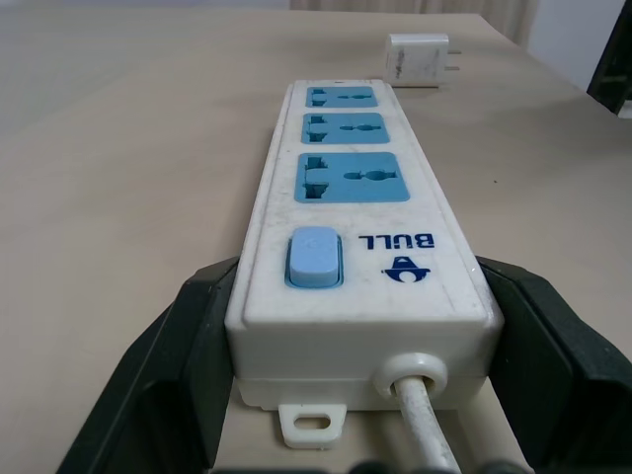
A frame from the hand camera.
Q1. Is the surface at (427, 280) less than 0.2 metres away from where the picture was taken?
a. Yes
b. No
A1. a. Yes

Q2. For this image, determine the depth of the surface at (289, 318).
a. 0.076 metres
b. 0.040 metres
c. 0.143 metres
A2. a. 0.076 metres

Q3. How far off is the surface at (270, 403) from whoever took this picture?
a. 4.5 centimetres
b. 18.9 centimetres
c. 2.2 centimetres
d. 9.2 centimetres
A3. d. 9.2 centimetres

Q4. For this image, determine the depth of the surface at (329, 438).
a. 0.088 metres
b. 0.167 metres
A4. a. 0.088 metres

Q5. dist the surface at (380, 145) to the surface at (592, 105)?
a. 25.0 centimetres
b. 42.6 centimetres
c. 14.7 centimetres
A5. a. 25.0 centimetres

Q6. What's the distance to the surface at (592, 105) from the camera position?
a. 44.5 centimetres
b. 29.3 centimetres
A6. b. 29.3 centimetres

